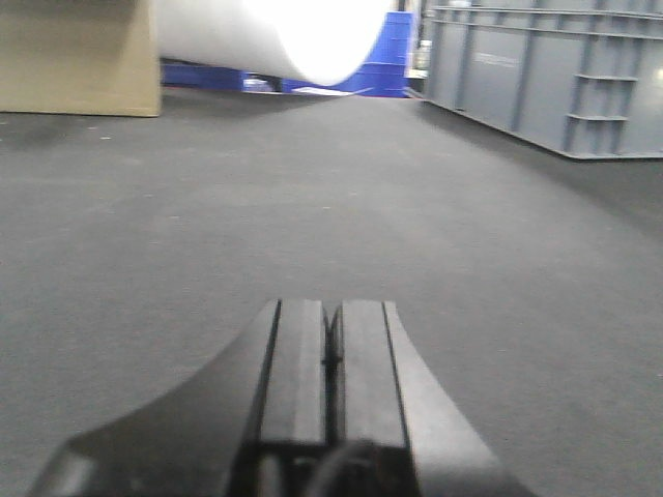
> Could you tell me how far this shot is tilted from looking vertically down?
~64°.
